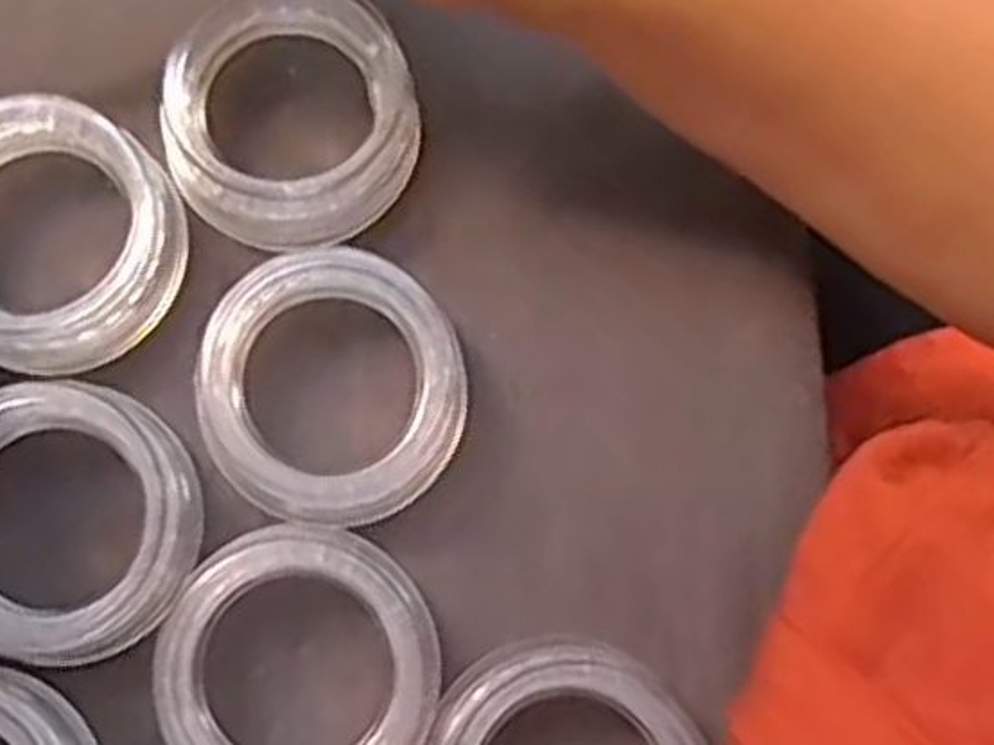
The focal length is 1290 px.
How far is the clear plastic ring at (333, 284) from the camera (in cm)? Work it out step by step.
Edge pixels: (334, 246), (334, 527)
Physical size ≈ 7.1 cm
Size in the image = 527 − 246 = 281 px
Depth = focal length × physical size ÷ size in the image = 1290 × 7.1 ÷ 281 = 32.6 cm
